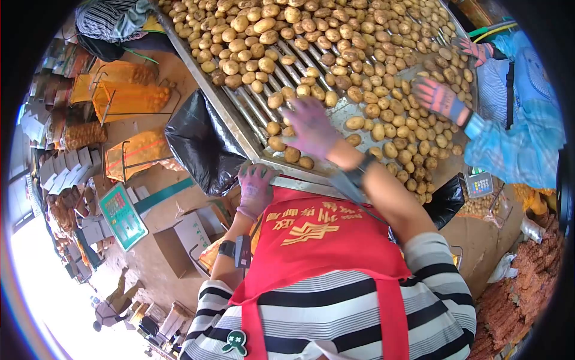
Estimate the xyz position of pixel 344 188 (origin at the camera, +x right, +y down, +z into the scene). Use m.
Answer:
(0.098, -0.004, 0.322)

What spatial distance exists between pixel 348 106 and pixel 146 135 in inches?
44.68

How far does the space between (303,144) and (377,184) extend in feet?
0.58

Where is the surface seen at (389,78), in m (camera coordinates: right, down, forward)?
(0.284, -0.322, 0.403)

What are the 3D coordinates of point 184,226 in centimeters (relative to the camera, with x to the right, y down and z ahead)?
(-71.2, 23.9, 108.1)

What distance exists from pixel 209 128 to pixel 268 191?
0.47 m

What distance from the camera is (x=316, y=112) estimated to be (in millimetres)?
358

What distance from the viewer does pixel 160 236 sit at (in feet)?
3.15

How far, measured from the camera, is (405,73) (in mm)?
405

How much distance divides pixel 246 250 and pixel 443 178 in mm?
677

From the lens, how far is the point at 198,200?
1.43m

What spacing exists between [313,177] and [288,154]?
97 mm

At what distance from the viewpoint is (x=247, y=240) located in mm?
372

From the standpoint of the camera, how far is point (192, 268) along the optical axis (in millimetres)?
1064

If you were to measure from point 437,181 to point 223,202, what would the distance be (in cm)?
131.4

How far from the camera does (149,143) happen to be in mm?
906

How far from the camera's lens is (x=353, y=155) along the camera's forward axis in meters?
0.34

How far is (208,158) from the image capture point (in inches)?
28.90
